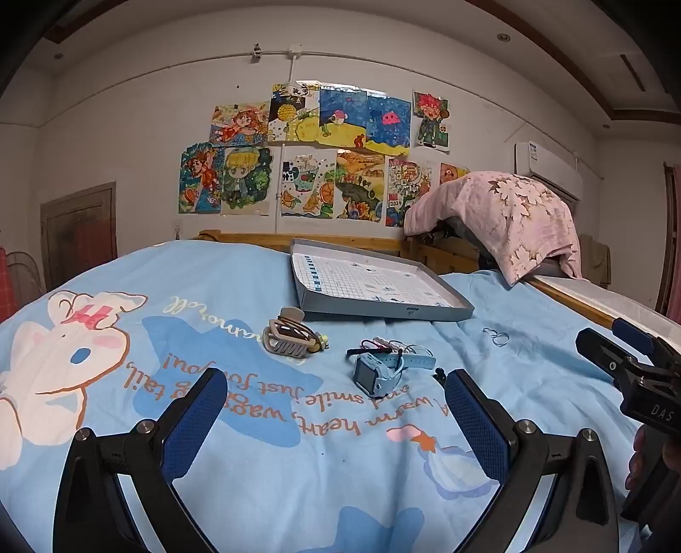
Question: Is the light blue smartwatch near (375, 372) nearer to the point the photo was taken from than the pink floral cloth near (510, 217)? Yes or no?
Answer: Yes

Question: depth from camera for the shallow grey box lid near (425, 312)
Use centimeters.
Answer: 44

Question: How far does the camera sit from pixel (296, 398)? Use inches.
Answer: 10

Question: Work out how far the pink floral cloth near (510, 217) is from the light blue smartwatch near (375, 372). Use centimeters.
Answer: 66

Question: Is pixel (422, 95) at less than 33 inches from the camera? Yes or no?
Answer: No

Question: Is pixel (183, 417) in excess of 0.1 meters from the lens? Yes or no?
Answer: No

